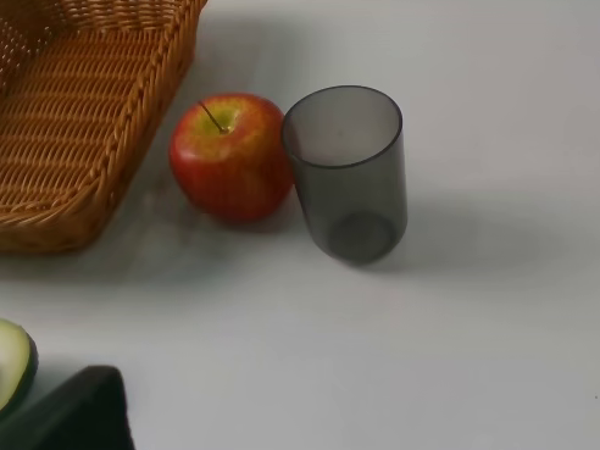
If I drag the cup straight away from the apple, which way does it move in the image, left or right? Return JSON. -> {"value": "right"}
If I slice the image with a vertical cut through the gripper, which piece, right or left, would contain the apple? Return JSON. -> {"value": "left"}
